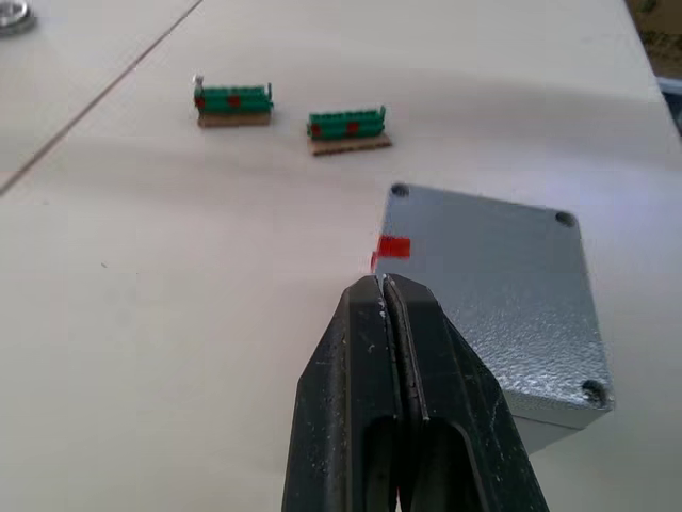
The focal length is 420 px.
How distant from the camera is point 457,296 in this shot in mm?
125

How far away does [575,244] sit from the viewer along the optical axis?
5.59 inches

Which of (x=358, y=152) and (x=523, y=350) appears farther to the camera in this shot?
(x=358, y=152)

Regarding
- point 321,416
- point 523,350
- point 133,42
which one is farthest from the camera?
point 133,42

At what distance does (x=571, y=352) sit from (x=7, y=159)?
0.296m

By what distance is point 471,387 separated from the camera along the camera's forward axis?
0.062 meters

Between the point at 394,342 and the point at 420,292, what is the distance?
1.3 cm

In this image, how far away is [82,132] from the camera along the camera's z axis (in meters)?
0.253

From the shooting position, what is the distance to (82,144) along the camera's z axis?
0.246 m

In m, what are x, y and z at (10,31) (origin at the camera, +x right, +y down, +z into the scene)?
(-0.262, -0.177, 0.326)

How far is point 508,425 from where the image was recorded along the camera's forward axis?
6.0cm

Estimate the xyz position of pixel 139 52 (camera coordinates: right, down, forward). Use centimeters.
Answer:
(-15.5, -15.5, 31.5)

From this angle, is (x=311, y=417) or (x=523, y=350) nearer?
(x=311, y=417)

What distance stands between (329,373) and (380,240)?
3.20 inches

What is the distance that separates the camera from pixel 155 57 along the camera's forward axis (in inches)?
12.25

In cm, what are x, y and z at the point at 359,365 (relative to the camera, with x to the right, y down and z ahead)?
(0.3, 1.7, 6.5)

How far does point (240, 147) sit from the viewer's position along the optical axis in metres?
0.251

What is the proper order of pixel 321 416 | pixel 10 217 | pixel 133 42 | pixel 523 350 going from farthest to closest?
pixel 133 42
pixel 10 217
pixel 523 350
pixel 321 416

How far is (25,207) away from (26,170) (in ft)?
0.108

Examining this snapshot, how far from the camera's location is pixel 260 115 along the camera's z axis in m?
0.264

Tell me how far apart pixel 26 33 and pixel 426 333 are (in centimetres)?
41.9

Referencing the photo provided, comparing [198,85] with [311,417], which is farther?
[198,85]

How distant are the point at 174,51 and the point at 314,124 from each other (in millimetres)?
157
